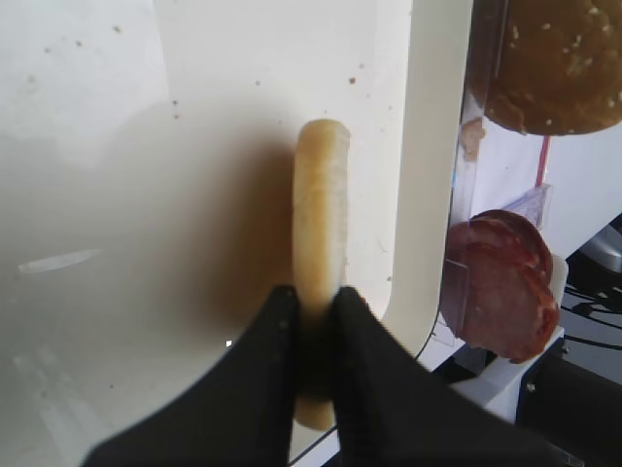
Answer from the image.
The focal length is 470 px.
What's the z-distance of point (395, 319) from the camera? -> 25.7 cm
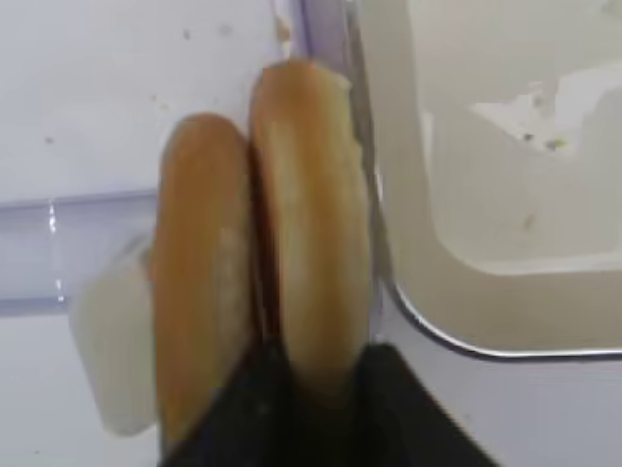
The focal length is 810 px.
What's the z-distance of point (82, 270) from the camera? -> 23.7 cm
